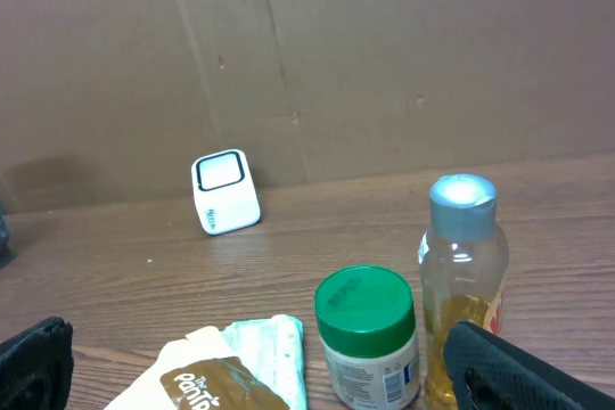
If the gripper were to line up with the jar at x=362, y=297, would it shift left or right? -> right
If we only count the gripper's forward direction, how far is the jar at x=362, y=297 from the fingertips (centimeters)? Just the number. -> 12.5
